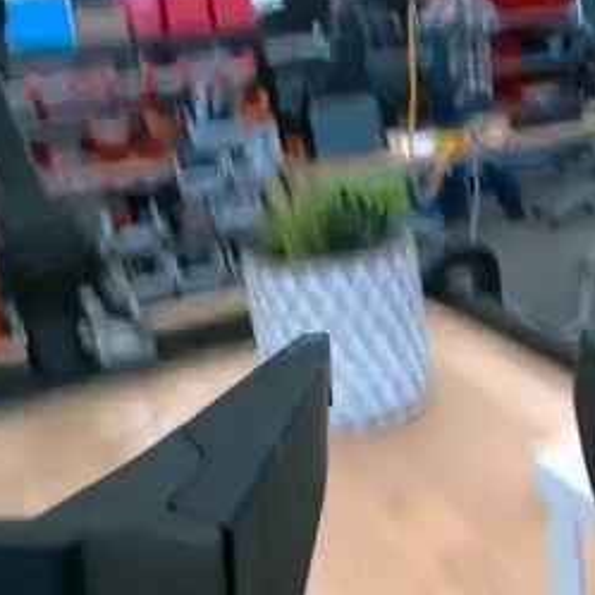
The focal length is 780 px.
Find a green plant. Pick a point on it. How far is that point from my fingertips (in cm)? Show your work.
Where the fingertips would meet: pixel (448, 361), depth ~ 10.9 cm
Green plant: pixel (338, 216), depth ~ 54.6 cm
Ahead = object depth - fingertip depth = 54.6 - 10.9 = 43.7 cm
Right of the fingertips ~ -3.5 cm
Down from the fingertips ~ -2.8 cm
Distance = sqrt(ahead**2 + right**2 + down**2) = sqrt(43.7**2 + (-3.5)**2 + (-2.8)**2) = 43.9 cm
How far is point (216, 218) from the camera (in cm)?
243.4
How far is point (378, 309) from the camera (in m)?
0.539
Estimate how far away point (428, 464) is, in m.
0.495
